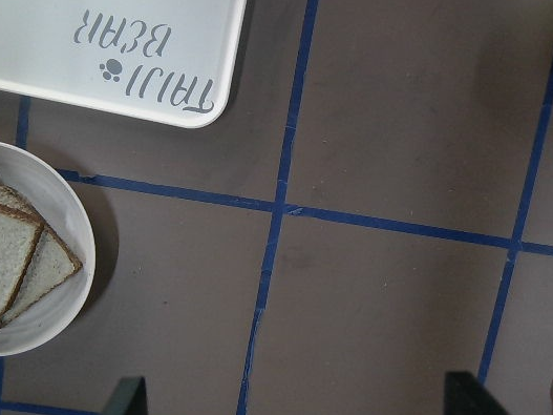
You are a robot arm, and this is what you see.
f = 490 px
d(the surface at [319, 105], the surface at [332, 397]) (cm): 29.4
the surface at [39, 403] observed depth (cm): 47.9
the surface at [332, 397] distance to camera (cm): 50.0
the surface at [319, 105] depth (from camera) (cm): 45.4
